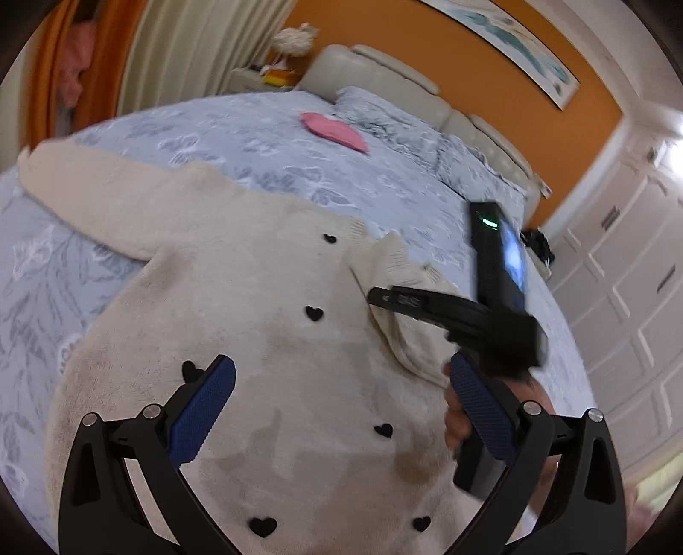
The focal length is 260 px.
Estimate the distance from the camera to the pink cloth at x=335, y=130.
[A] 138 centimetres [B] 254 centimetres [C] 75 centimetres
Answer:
C
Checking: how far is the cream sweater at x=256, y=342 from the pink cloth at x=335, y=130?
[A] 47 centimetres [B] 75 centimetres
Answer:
B
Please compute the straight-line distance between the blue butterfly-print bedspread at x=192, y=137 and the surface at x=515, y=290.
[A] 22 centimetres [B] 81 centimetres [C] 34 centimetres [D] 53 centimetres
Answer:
D
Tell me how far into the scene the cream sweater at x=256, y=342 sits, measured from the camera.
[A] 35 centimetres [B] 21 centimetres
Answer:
B
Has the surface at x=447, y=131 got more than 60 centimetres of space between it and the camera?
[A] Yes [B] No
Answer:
A
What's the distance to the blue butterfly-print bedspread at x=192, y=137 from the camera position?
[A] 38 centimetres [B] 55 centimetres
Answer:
A
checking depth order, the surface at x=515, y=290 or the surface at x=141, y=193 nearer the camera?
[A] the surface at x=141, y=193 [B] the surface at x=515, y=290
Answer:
B
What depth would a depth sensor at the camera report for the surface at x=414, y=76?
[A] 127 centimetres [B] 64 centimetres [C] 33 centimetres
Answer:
A
